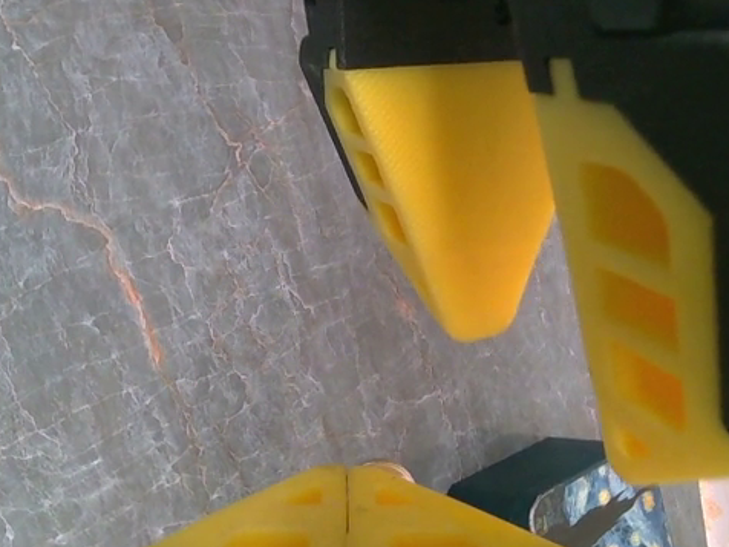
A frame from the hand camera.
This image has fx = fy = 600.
[request] How far apart are the spot at (725, 20) and the spot at (147, 92) in real space, point to point?
(a) 33 cm
(b) 16 cm
[reply] (a)
[request] how much behind the spot at (611, 331) is the spot at (71, 353)
(a) 8 cm
(b) 13 cm
(c) 5 cm
(d) 22 cm
[reply] (d)
[request] Could you check which is nearer to the camera, the spot at (183, 95) or the spot at (725, 20)?
(a) the spot at (725, 20)
(b) the spot at (183, 95)
[reply] (a)
